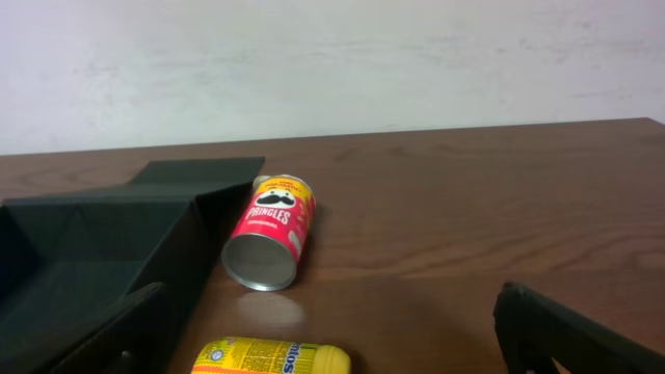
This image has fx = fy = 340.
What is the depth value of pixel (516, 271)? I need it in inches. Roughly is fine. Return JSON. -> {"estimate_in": 12}
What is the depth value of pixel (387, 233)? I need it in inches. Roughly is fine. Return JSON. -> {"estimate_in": 15}
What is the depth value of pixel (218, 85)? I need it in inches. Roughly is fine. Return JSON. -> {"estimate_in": 22}
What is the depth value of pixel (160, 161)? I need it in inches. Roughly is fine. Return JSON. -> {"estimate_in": 22}
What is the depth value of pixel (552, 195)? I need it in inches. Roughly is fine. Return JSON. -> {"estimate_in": 16}
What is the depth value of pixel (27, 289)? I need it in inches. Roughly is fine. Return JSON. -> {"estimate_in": 13}
